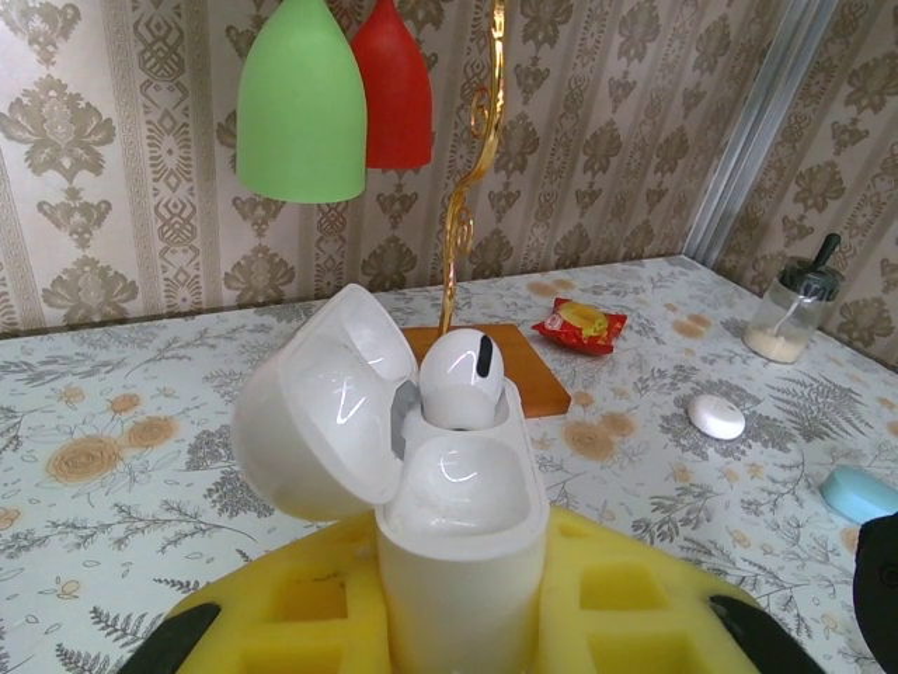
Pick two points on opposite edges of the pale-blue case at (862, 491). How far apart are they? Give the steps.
Physical span ~ 4.1 cm
Edges: (847, 519), (872, 476)
Span in pixels = sqrt((872 - 847)**2 + (519 - 476)**2) = 50 px
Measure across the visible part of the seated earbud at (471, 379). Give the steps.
Physical span ~ 1.5 cm
Edges: (418, 379), (503, 379)
Span in pixels = 503 - 418 = 85 px
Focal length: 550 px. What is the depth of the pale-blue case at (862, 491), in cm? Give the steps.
Depth = focal length * physical span / span in pixels = 550 * 4.1 / 50 = 45.1 cm
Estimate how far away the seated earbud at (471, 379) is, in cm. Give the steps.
Depth = focal length * physical span / span in pixels = 550 * 1.5 / 85 = 9.7 cm
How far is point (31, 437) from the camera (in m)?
0.357
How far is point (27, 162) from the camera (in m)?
0.394
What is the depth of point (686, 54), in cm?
67.8
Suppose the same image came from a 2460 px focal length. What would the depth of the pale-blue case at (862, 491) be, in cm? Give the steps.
Depth = focal length * physical span / span in pixels = 2460 * 4.1 / 50 = 201.7 cm
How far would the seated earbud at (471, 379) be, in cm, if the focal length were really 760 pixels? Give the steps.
Depth = focal length * physical span / span in pixels = 760 * 1.5 / 85 = 13.4 cm
